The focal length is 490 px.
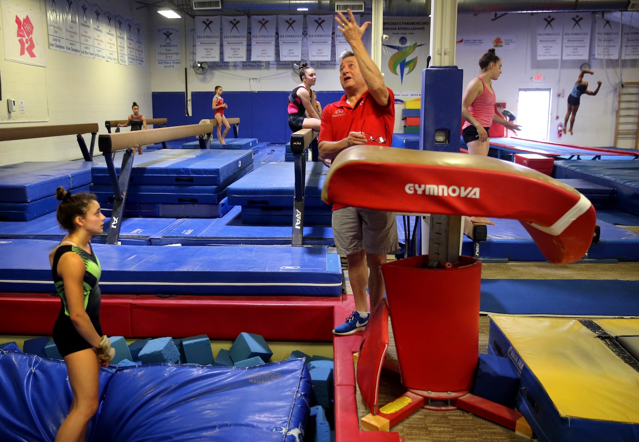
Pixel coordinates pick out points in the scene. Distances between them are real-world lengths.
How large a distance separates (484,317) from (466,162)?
1723 mm

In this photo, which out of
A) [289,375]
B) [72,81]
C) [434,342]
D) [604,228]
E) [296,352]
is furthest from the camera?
[72,81]

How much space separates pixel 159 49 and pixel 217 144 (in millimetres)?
6699

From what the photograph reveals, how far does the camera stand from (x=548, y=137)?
15.0 m

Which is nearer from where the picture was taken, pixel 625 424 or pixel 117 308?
pixel 625 424

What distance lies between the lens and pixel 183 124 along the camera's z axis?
15.0 m

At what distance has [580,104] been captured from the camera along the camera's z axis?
14578 millimetres

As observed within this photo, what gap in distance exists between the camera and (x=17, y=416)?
2.48 metres

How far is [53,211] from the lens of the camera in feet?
18.7

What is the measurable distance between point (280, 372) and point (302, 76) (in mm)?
3897

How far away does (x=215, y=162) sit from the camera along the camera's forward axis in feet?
20.2

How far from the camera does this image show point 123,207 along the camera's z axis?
4648 millimetres

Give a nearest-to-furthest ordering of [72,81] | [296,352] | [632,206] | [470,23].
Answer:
[296,352]
[632,206]
[72,81]
[470,23]

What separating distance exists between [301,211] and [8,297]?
7.63ft

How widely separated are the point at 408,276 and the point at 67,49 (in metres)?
10.8

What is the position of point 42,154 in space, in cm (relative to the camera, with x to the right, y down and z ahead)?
(-535, -129, 949)

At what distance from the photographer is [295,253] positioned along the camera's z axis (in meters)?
3.82

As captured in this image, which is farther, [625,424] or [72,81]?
[72,81]

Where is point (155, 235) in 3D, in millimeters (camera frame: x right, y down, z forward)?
(-1554, 141, 4656)

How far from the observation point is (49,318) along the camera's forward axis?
343 cm

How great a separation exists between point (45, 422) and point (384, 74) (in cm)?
1382

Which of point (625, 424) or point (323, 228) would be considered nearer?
point (625, 424)

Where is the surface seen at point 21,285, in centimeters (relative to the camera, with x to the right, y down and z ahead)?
(-212, 46, 349)
